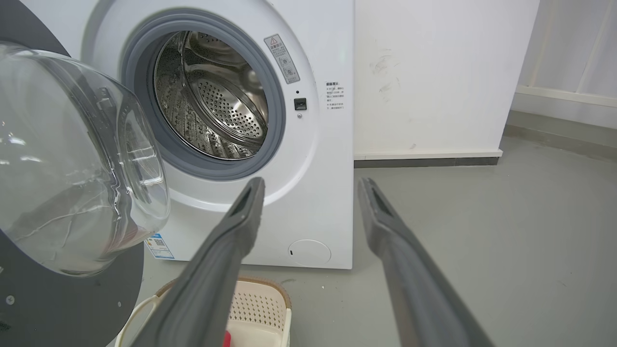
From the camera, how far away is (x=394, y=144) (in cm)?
105.8

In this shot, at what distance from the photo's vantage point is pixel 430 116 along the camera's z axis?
3.210ft

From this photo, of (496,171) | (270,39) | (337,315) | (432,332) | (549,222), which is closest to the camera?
(432,332)

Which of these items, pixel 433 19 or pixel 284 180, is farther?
pixel 433 19

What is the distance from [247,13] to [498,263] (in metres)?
0.86

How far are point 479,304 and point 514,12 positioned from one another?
3.085 feet

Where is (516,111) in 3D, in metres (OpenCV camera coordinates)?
(1.108, -0.315, 1.208)

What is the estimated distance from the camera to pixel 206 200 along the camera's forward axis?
59.6cm

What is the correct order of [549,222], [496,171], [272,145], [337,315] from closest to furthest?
[272,145]
[337,315]
[549,222]
[496,171]

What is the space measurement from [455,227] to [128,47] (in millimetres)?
985

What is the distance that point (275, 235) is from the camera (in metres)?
0.61

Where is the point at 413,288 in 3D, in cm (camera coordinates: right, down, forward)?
(3.1, 3.3, 6.7)

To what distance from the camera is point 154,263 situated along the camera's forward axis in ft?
2.50

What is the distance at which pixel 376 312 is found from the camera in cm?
57.4

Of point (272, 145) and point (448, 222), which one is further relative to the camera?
point (448, 222)

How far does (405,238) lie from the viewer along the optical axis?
0.08 meters

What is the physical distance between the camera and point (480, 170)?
1.04 metres

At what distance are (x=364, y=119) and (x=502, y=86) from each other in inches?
21.23

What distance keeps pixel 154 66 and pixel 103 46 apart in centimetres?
9.0

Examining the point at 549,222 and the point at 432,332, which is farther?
the point at 549,222

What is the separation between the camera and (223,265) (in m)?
0.07

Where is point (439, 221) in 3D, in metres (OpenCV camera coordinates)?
(0.458, 0.172, 0.806)

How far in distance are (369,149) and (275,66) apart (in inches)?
29.89
